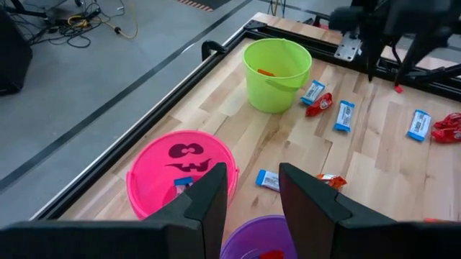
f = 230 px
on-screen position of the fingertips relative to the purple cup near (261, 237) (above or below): above
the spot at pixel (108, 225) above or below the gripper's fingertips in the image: below
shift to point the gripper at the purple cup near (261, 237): 0.028 m right; 0.180 m down
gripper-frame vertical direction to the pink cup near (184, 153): down
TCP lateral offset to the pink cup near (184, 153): 0.092 m left
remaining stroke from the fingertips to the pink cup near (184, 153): 0.263 m
